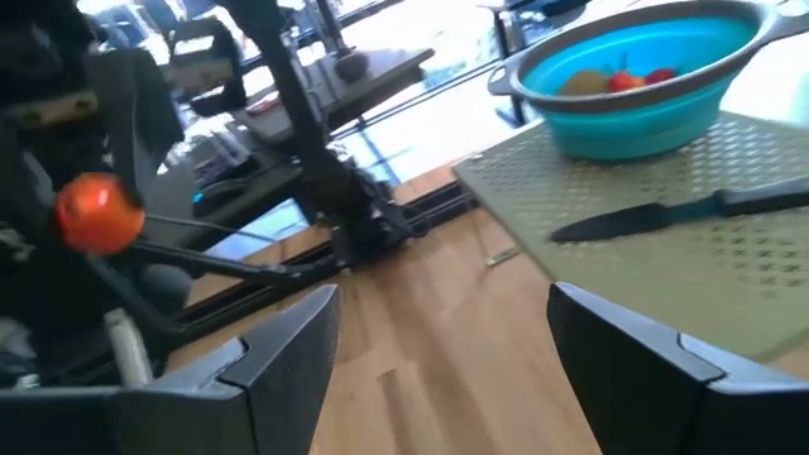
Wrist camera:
### Along the direction of approach, how far does the black-handled knife lie ahead of the tips?
(a) 0.079m
(b) 0.154m
b

### How far forward must the end effector still travel before its fingertips draw even with the bowl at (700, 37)?
(a) 0.585m
(b) 2.052m
(c) 1.096m
(d) 0.313m
d

### Left/right offset of the bowl with respect to the end effector?
(a) left 0.253m
(b) right 0.253m
b

### what's the side-to-side gap from the fingers to the black-handled knife
(a) left 0.228m
(b) right 0.228m
b

### Vertically, in the tool's frame, how far is it from the tool tip's line to the bowl?
(a) down 0.088m
(b) up 0.088m
b

